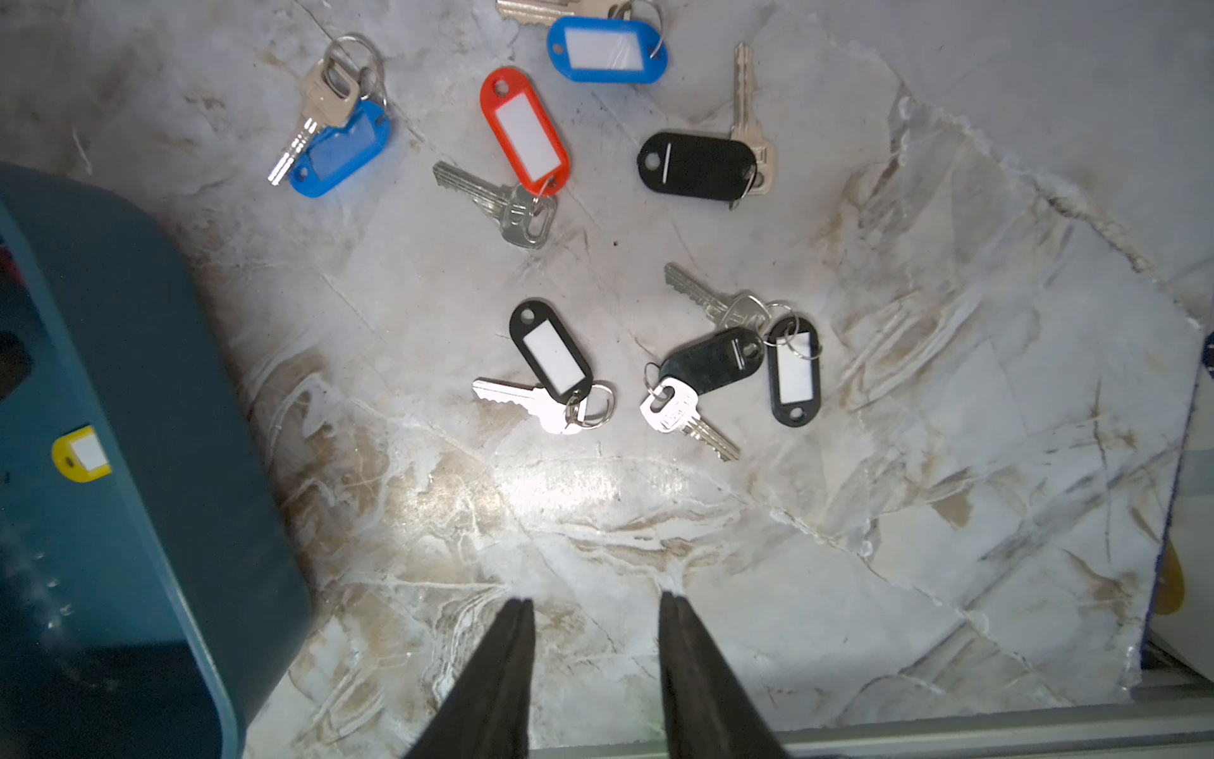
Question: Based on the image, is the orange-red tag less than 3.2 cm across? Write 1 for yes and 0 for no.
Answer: 1

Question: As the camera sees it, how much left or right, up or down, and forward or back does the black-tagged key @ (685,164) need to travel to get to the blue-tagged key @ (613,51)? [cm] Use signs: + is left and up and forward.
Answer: [3.0, 3.3, -1.4]

